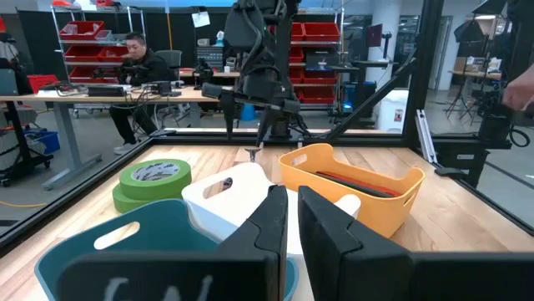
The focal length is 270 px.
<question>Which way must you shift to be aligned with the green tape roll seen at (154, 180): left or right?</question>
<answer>left</answer>
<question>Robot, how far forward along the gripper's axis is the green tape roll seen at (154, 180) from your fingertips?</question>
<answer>0.311 meters</answer>
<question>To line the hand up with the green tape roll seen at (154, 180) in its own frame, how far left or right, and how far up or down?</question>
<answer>0.203 meters left, 0.141 meters down</answer>
